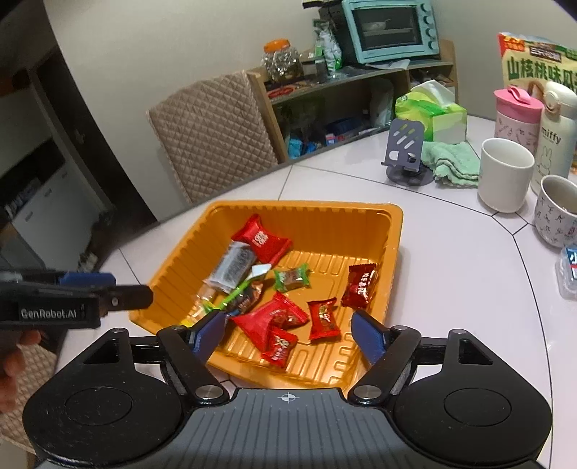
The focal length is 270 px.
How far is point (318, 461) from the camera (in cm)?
3.7
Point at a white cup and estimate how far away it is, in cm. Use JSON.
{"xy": [497, 153], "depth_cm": 28.4}
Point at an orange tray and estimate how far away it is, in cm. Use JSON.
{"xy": [333, 236], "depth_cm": 32.3}
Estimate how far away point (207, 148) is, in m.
1.01
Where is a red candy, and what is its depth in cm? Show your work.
Pixel: (269, 248)
Endpoints: (244, 226), (282, 256)
Span in the image = sqrt((282 - 244)**2 + (256 - 226)**2) = 48 px
Physical span ~ 6.4 cm
Distance from the camera = focal length * physical span / span in the image = 270 * 6.4 / 48 = 36.0 cm
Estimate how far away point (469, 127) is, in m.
0.48
